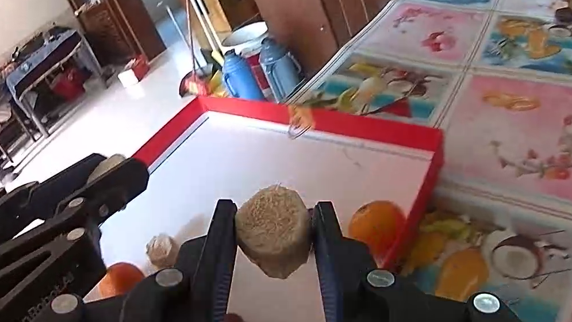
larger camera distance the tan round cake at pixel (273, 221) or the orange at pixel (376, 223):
The orange.
